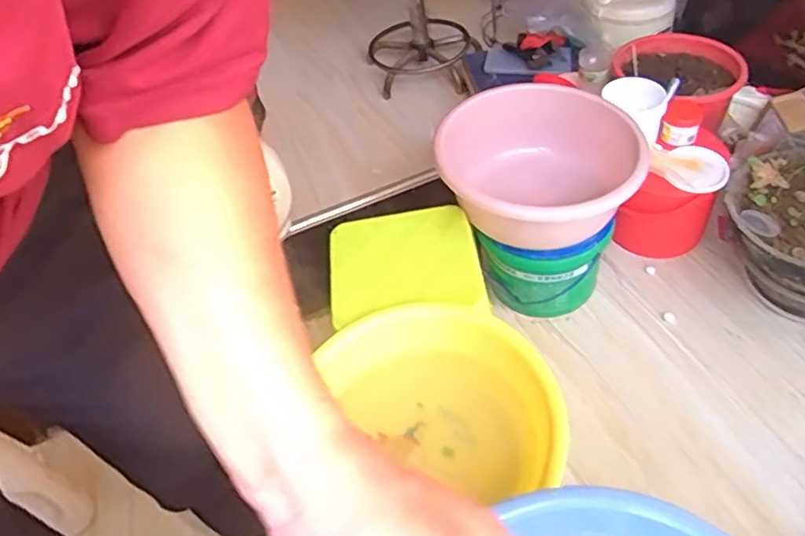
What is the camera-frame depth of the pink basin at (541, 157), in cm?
114.3
